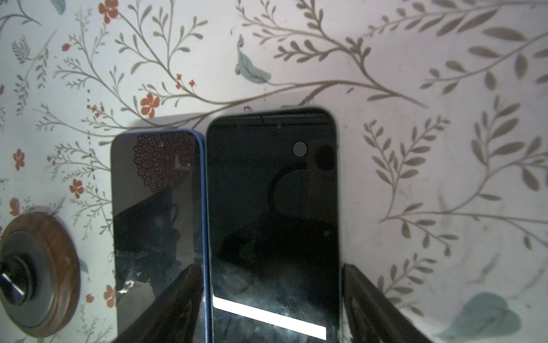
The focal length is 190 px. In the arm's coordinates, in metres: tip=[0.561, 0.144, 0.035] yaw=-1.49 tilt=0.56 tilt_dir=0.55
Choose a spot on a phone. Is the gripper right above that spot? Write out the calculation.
Phone: at (273, 180)
Where the gripper would land: (272, 270)
Error right in the image ≈ 0.001 m
Error up in the image ≈ 0.044 m
Image right, in the arm's axes = (cos(yaw), sin(yaw)) = (cos(-1.49), sin(-1.49)) = (0.081, -0.997)
Image up, in the arm's axes = (-sin(yaw), cos(yaw)) = (0.997, 0.081)
Move = error right × image right + error up × image up = 0.001 × (0.081, -0.997) + 0.044 × (0.997, 0.081) = (0.044, 0.003) m
Target = tip + move = (0.561, 0.144) + (0.044, 0.003) = (0.605, 0.147) m
Distance to move = √(0.044² + 0.003²) = 0.044 m
Lined up (within 0.02 m)? 0.044 ≥ 0.02, so no
